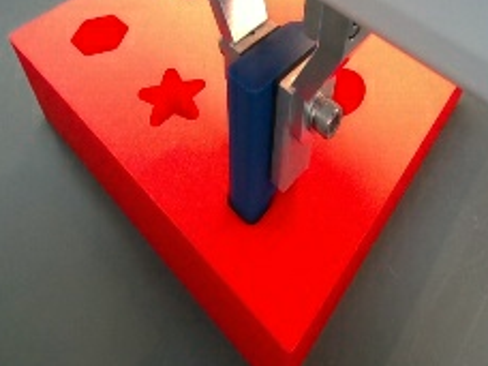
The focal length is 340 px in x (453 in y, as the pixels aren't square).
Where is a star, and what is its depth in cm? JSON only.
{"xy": [174, 95], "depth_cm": 19.2}
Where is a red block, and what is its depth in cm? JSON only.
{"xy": [272, 285], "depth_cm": 13.5}
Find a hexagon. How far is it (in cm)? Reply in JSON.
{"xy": [101, 35], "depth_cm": 22.8}
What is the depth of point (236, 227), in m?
0.147
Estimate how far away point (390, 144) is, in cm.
17.2
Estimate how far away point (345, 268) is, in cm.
14.0
